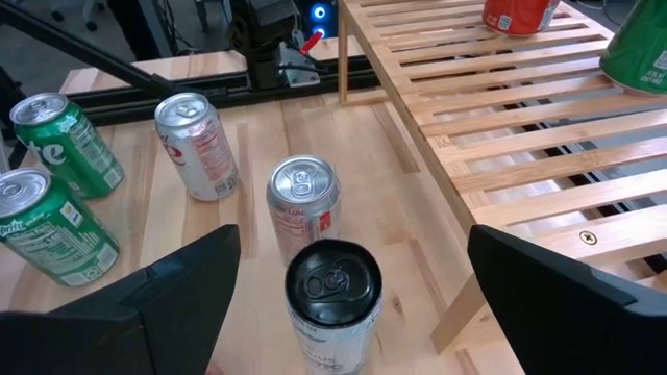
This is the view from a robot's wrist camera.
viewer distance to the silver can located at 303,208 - 273 mm
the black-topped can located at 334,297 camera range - 184 mm
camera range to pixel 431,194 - 426 mm
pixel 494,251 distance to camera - 93 mm
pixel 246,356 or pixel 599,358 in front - pixel 599,358
